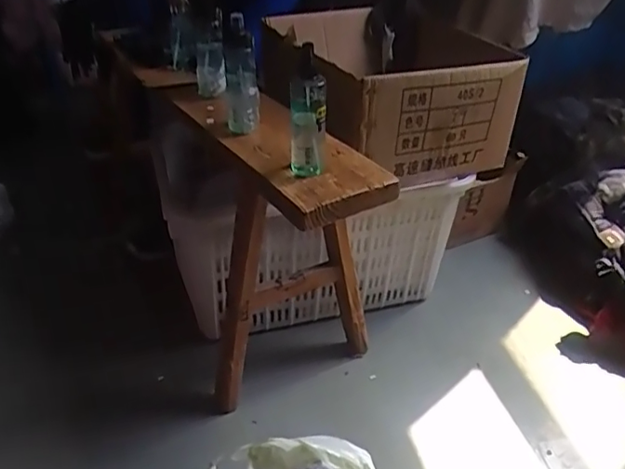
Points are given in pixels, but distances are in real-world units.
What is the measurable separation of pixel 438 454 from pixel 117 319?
883 mm

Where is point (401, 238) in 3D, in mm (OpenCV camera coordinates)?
(194, 9, 1251)

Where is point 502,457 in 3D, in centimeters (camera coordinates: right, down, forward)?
(34.7, 40.6, 104.6)

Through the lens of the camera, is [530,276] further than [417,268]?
Yes

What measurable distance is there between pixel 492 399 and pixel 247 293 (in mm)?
546

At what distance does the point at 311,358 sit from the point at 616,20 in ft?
3.965

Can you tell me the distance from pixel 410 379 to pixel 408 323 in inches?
6.15

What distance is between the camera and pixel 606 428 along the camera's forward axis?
3.657ft

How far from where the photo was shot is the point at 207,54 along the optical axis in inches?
41.74

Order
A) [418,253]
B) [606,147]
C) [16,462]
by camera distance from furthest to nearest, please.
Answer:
[606,147]
[418,253]
[16,462]

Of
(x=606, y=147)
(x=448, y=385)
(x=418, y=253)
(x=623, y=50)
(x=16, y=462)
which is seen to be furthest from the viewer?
(x=623, y=50)

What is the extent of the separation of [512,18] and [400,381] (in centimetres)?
96.9

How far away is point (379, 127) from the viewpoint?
1048 mm

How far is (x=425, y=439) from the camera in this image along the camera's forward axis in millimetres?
1064

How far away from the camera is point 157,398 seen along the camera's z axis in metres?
1.174

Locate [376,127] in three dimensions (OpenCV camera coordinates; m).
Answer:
(0.116, -0.196, 1.044)

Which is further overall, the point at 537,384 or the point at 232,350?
the point at 537,384

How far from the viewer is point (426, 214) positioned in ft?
4.049

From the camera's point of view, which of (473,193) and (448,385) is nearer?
(448,385)

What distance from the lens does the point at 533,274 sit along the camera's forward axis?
1538 mm

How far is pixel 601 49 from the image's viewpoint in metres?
1.569

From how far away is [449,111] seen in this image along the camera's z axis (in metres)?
1.067

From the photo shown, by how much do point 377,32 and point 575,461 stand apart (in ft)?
3.497
